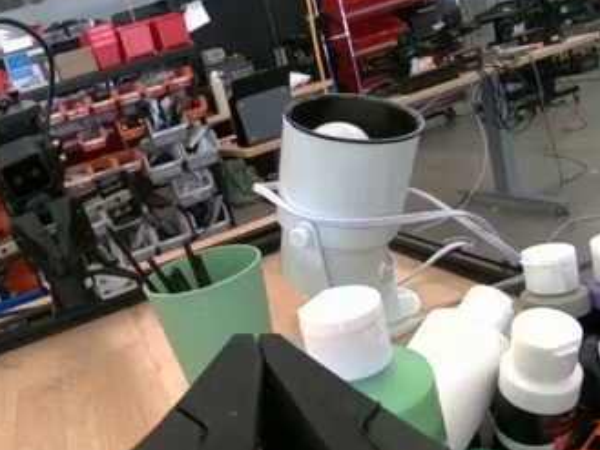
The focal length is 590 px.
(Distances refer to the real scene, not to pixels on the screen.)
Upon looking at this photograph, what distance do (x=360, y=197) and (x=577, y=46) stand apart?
8.908ft

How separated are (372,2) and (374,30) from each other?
0.648 feet

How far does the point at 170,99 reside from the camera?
2.211 meters

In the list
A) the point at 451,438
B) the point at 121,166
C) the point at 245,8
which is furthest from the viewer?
the point at 245,8

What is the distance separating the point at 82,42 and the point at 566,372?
2159 mm

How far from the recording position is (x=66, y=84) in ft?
6.780

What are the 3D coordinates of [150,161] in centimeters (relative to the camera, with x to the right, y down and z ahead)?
(-58.2, -24.8, 225.7)

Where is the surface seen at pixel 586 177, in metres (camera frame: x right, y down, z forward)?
(1.448, -0.237, 3.374)

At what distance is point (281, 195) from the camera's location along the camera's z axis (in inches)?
19.60

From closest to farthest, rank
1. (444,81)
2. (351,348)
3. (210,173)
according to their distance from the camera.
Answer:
(351,348), (210,173), (444,81)

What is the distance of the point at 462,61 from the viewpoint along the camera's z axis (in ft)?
9.080

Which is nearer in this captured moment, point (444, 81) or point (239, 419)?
point (239, 419)

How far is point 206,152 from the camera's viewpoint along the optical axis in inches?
88.37

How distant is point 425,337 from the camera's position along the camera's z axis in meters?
0.329

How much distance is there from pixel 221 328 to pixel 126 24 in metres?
2.007

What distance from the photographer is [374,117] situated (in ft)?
1.637

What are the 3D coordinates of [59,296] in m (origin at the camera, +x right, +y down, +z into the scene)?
(-0.304, 0.089, 0.710)

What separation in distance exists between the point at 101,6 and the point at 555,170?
3.547 meters

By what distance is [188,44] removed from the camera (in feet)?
7.319

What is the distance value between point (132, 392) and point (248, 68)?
179.17 inches

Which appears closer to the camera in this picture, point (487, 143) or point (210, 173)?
point (210, 173)

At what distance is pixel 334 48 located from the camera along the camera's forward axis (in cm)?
461.4

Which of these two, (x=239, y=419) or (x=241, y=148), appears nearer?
(x=239, y=419)
